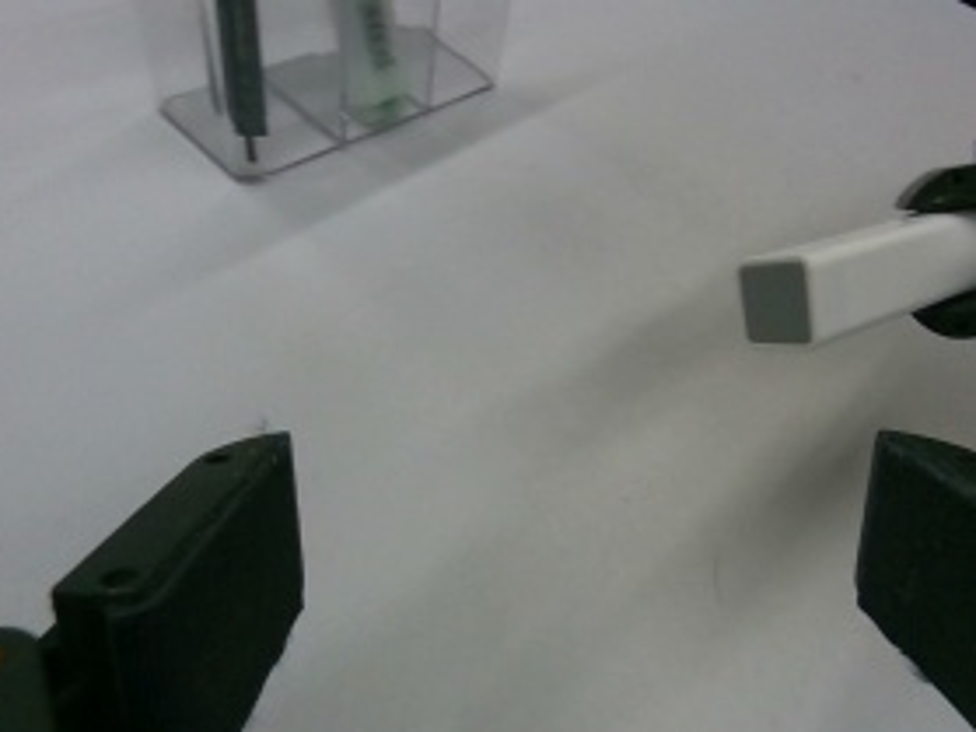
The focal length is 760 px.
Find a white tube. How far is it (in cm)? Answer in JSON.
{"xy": [823, 288], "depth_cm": 15.1}
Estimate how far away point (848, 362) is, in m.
0.262
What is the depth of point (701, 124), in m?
0.337
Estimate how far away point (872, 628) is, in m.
0.201
